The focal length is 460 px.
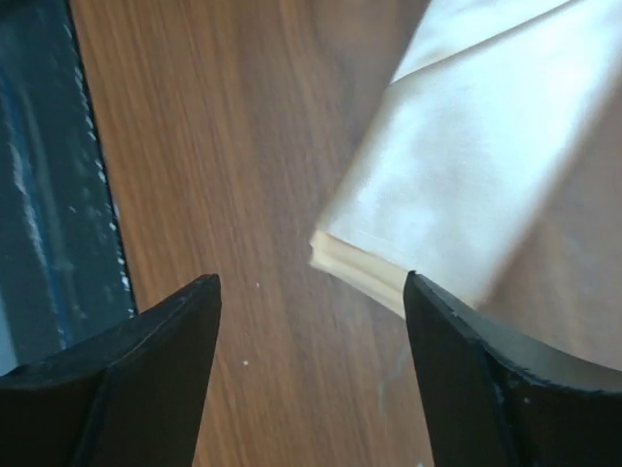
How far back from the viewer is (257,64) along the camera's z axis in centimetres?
24.0

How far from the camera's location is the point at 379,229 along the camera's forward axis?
0.198 m

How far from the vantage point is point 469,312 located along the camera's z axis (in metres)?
0.108

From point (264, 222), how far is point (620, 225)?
6.69 inches

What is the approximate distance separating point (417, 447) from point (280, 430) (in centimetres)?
7.9

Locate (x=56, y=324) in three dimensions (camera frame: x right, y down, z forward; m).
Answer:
(-0.174, 0.062, 0.310)

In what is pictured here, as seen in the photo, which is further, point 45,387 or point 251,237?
point 251,237

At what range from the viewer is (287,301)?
25.3 centimetres

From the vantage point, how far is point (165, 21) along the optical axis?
25.5cm

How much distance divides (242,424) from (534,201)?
0.676 ft

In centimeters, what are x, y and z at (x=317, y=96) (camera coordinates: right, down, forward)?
(0.3, -7.0, 23.1)

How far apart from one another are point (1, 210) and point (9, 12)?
129mm

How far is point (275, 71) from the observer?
9.33 inches

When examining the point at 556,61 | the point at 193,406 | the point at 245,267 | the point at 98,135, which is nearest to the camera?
the point at 193,406

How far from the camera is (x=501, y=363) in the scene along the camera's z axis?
78 mm

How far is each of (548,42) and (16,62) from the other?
0.309 m

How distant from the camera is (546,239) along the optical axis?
204mm

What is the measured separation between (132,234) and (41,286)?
0.085m

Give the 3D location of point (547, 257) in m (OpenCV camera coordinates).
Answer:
(0.108, 0.011, 0.205)

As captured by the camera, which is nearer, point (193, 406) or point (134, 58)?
point (193, 406)

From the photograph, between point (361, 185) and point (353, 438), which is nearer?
point (361, 185)

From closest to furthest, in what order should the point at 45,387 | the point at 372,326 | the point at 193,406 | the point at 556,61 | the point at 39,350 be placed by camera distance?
the point at 45,387, the point at 193,406, the point at 556,61, the point at 372,326, the point at 39,350

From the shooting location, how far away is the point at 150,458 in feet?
0.293
